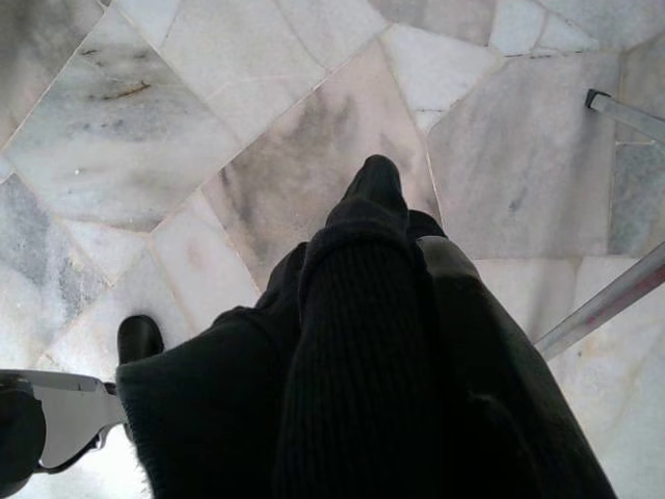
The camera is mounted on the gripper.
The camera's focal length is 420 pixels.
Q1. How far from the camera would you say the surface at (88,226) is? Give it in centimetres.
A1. approximately 70.5 cm

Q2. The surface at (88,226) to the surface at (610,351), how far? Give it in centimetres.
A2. approximately 86.7 cm

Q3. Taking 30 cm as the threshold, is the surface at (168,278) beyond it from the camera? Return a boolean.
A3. true

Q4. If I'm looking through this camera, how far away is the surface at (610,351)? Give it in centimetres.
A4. approximately 65.6 cm

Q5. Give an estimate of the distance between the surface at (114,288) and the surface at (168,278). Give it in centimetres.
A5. approximately 9.4 cm

